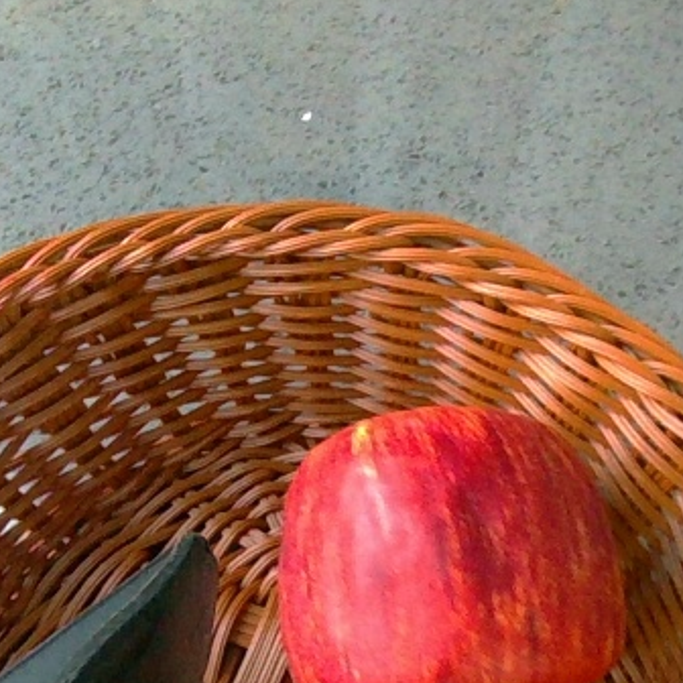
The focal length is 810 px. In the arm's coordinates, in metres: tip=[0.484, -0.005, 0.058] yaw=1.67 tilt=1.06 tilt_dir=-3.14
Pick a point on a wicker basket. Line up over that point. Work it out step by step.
Wicker basket: at (120, 391)
Where the gripper would land: (475, 635)
Error right in the picture ~ -0.078 m
Error up in the picture ~ 0.066 m
Picture right, in the arm's axes = (cos(yaw), sin(yaw)) = (cos(1.67), sin(1.67)) = (-0.099, 0.995)
Picture up, in the arm's axes = (-sin(yaw), cos(yaw)) = (-0.995, -0.099)
Move = error right * picture right + error up * picture up = -0.078 * (-0.099, 0.995) + 0.066 * (-0.995, -0.099) = (-0.058, -0.084) m
Target = tip + move = (0.484, -0.005) + (-0.058, -0.084) = (0.426, -0.089) m
Length of the move = sqrt((-0.058)**2 + (-0.084)**2) = 0.102 m
Lined up already (within 0.02 m)? 0.102 >= 0.02, so no
